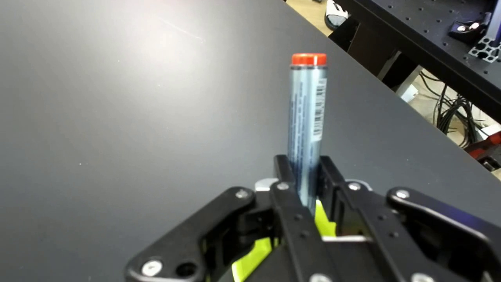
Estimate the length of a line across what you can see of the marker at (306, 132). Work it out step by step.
True size ≈ 1.8 cm
Edge pixels: (288, 132), (322, 133)
Size in the image = √((322 - 288)² + (133 - 132)²) = 34 px
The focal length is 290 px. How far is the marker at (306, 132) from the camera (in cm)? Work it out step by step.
Distance = focal length × true size / size in the image = 290 × 1.8 / 34 = 15.4 cm
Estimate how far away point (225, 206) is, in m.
0.112
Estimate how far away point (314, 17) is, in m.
1.554
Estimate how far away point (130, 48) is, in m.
0.395
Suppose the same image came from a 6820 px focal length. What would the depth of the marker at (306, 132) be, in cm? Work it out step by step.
Distance = focal length × true size / size in the image = 6820 × 1.8 / 34 = 361.1 cm
